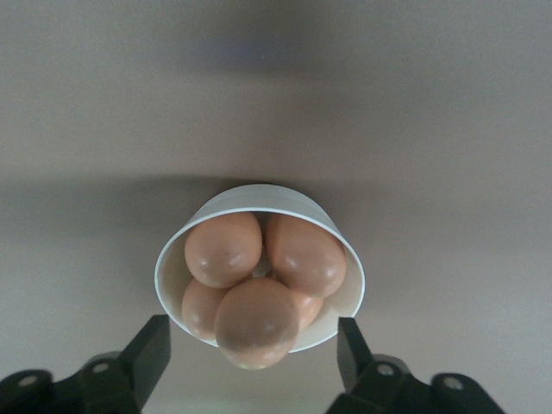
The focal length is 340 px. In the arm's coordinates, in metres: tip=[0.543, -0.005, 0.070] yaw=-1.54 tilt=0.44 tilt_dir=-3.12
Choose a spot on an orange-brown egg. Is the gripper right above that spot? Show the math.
Orange-brown egg: at (255, 323)
Going straight down, the gripper lands at: (256, 329)
Gap right in the image ≈ 0.000 m
Gap up in the image ≈ 0.007 m
Image right, in the arm's axes = (cos(yaw), sin(yaw)) = (cos(-1.54), sin(-1.54)) = (0.031, -1.000)
Image up, in the arm's axes = (-sin(yaw), cos(yaw)) = (1.000, 0.031)
Move = gap right × image right + gap up × image up = 0.000 × (0.031, -1.000) + 0.007 × (1.000, 0.031) = (0.007, 0.000) m
Goal = tip + move = (0.543, -0.005) + (0.007, 0.000) = (0.550, -0.005) m
Distance to move = √(0.007² + 0.000²) = 0.007 m
Lined up (within 0.02 m)? 0.007 < 0.02, so yes
